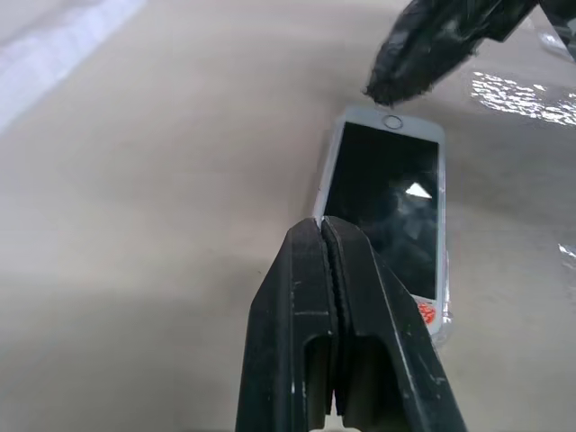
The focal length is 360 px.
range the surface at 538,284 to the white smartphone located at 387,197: 2.8 in.
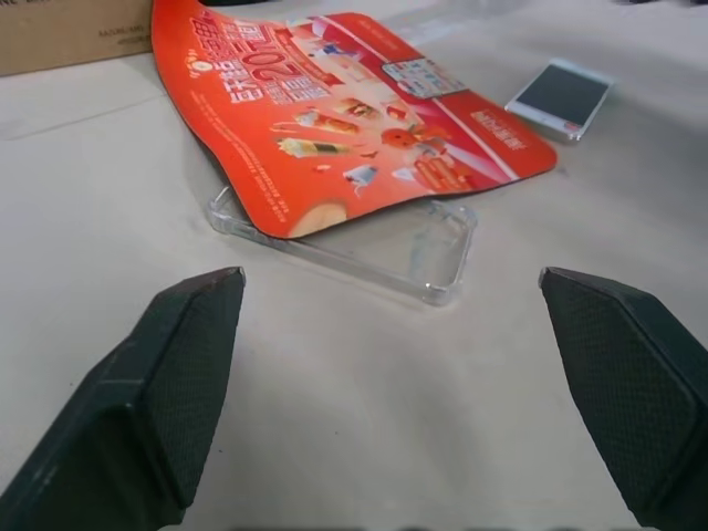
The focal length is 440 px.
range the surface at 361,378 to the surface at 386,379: 0.4 in.
